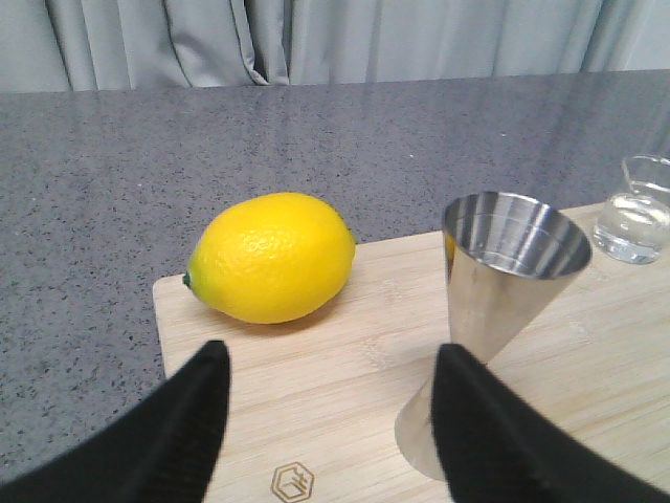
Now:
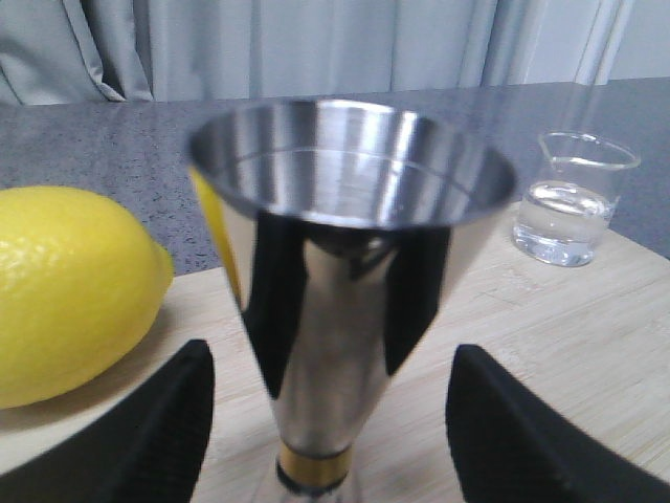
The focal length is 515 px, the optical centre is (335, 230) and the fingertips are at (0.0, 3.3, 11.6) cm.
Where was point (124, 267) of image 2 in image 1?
[339, 249]
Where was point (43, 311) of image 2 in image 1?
[303, 273]
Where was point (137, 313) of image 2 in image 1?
[343, 276]
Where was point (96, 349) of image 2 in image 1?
[322, 295]
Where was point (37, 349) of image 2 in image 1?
[298, 293]
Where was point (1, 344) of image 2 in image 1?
[282, 289]
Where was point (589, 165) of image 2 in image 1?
[662, 190]
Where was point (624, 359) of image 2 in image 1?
[664, 339]
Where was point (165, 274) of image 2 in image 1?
[352, 251]
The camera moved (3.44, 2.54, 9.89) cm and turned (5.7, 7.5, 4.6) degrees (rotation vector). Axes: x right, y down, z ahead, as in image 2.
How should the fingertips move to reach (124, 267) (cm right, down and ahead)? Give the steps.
Same point in image 1: (339, 249)
Lens distortion: small
Without the rotation = (339, 249) rotated by (-5.7, -7.5, -4.6) degrees = (275, 303)
Parallax in x = 275 - 124 = 151 px
Pixels from centre = 275 - 335 = -60 px
Depth = (focal length × move right - pixels from centre × move ahead) / parallax = (515 × 3.44 - (-60) × 9.89) / 151 = (1771.6 - (-593.4)) / 151 = 2365 / 151 = 15.7 cm
Right of the camera = (x - centre x) × depth / focal length = (124 - 335) × 15.7 / 515 = -6.4 cm
Down from the camera = (y - centre y) × depth / focal length = (267 - 230) × 15.7 / 515 = 1.1 cm
From the fingertips = (right, down, depth) - fingertips = (-6.4, 1.1, 15.7) - (0.0, 3.3, 11.6) = (-6.4, -2.2, 4.1) cm
Between the fingers? no
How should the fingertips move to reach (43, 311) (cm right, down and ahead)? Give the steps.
Same point in image 1: (303, 273)
Lens distortion: small
Without the rotation = (303, 273) rotated by (-5.7, -7.5, -4.6) degrees = (239, 332)
Parallax in x = 239 - 43 = 196 px
Pixels from centre = 239 - 335 = -96 px
Depth = (focal length × move right - pixels from centre × move ahead) / parallax = (515 × 3.44 - (-96) × 9.89) / 196 = (1771.6 - (-949.44)) / 196 = 2721.04 / 196 = 13.9 cm
Right of the camera = (x - centre x) × depth / focal length = (43 - 335) × 13.9 / 515 = -7.9 cm
Down from the camera = (y - centre y) × depth / focal length = (311 - 230) × 13.9 / 515 = 2.2 cm
From the fingertips = (right, down, depth) - fingertips = (-7.9, 2.2, 13.9) - (0.0, 3.3, 11.6) = (-7.9, -1.1, 2.3) cm
Between the fingers? no
